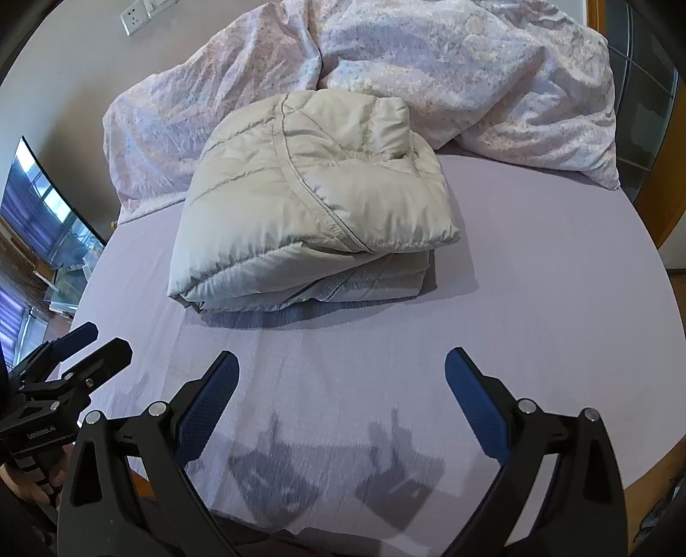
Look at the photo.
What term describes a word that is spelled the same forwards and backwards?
Such a word is called a palindrome.
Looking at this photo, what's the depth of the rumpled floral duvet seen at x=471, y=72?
Approximately 261 millimetres.
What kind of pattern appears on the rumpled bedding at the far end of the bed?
A pastel floral-like print
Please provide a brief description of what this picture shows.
A folded, cream-coloured padded item lies on a bed with a pale lilac sheet and rumpled patterned bedding, while dark gripper jaws with blue pads are visible in the foreground.
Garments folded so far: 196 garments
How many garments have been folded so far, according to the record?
A total of 196 garments have been folded so far.
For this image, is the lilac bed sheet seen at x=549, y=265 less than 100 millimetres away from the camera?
No.
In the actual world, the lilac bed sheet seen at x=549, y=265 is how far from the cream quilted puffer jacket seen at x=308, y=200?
Approximately 285 millimetres.
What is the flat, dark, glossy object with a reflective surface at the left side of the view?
It appears to be a flat-screen television.
